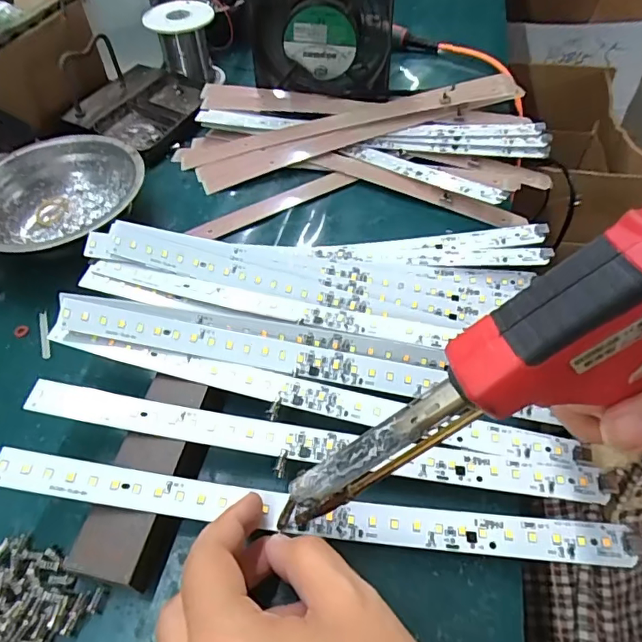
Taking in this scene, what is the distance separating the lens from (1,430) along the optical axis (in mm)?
281

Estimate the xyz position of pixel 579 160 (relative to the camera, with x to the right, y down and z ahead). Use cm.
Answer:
(57.2, -35.5, 114.8)

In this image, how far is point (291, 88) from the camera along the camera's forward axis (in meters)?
0.47

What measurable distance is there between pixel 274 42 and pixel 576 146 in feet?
3.03

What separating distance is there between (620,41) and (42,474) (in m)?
1.42

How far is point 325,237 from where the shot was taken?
0.37 m

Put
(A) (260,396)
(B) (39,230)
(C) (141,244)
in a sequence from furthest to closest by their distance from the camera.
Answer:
(B) (39,230) → (C) (141,244) → (A) (260,396)

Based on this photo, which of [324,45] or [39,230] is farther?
[324,45]

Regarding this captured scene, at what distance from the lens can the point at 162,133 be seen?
0.46 metres

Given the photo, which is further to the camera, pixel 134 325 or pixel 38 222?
pixel 38 222

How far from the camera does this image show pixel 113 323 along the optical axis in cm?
28.0

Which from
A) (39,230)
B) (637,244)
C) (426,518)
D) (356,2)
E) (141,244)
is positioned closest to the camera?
(637,244)

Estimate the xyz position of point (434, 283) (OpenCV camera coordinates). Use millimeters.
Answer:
(71, -24, 324)

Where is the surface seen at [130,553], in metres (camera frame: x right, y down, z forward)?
(-0.083, 0.101, 0.223)

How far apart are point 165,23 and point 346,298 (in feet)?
1.14

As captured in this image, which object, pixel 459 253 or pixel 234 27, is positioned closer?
pixel 459 253

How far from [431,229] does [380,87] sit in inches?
6.73

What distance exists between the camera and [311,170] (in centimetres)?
41.6

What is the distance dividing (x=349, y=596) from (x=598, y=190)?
32.61 inches

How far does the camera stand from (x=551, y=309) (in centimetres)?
16.6

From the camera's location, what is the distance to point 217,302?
30.5 cm

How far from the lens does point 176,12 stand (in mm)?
487

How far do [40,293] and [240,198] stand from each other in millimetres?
160
